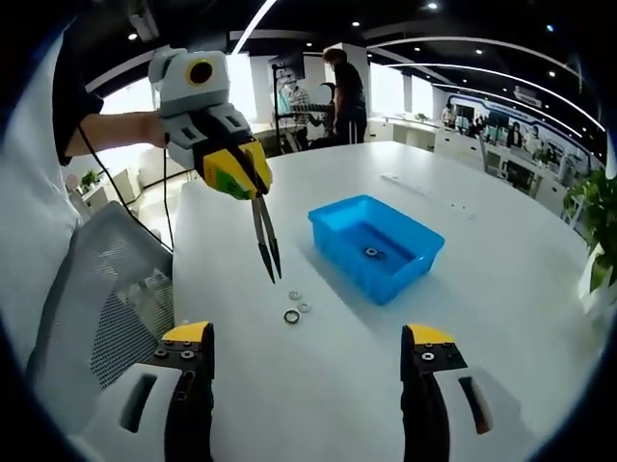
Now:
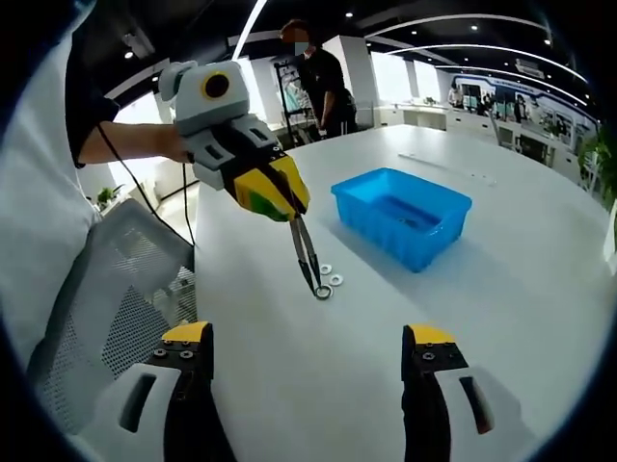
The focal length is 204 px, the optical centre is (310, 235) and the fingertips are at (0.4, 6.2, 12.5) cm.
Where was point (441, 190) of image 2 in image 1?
[415, 225]
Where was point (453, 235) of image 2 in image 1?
[421, 271]
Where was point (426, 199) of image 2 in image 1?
[400, 232]
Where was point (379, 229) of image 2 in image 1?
[350, 260]
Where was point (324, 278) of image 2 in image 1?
[293, 301]
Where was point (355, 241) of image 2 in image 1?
[326, 269]
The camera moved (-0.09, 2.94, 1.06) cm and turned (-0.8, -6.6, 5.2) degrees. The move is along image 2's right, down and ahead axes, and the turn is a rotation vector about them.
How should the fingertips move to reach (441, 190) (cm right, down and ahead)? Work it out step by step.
In image 1: (415, 225)
Lens distortion: too large to triangulate
Depth ≈ 23.3 cm
Right of the camera ≈ 18.0 cm
Down from the camera ≈ -6.2 cm
From the fingertips = (right, down, depth) - fingertips = (18.0, -6.2, 23.3) - (0.4, 6.2, 12.5) = (17.6, -12.4, 10.8) cm
Is that point where the fingertips would close? no
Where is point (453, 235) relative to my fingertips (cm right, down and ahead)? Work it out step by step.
In image 1: (421, 271)
Lens distortion: too large to triangulate
Depth ≈ 20.6 cm
Right of the camera ≈ 17.7 cm
Down from the camera ≈ 0.0 cm
From the fingertips = (right, down, depth) - fingertips = (17.7, 0.0, 20.6) - (0.4, 6.2, 12.5) = (17.3, -6.2, 8.1) cm
Is that point where the fingertips would close? no
